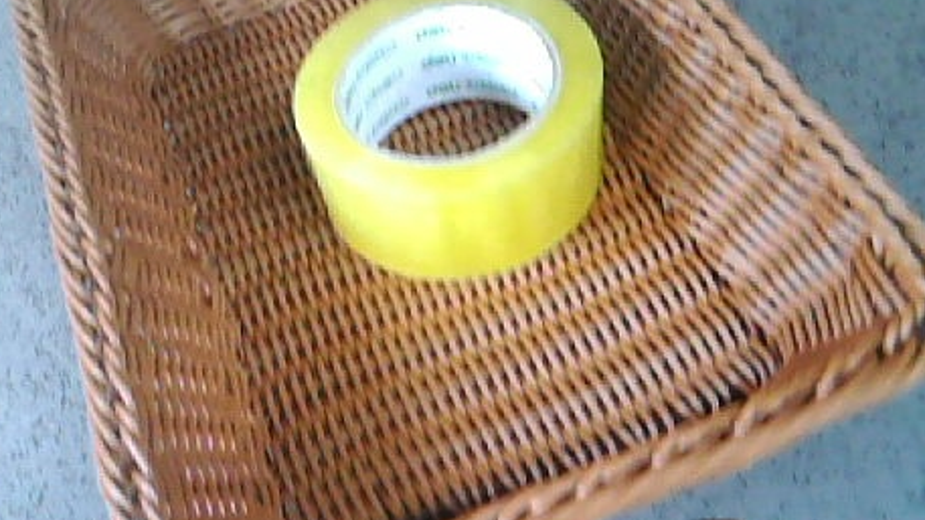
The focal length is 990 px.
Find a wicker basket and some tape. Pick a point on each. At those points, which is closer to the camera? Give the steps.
Wicker basket: at (349, 434), depth: about 33.4 cm
Tape: at (452, 39), depth: about 38.3 cm
Comparison: 33.4 < 38.3
Answer: wicker basket
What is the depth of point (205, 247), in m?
0.388
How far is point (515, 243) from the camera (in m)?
0.350
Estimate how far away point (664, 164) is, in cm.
36.7
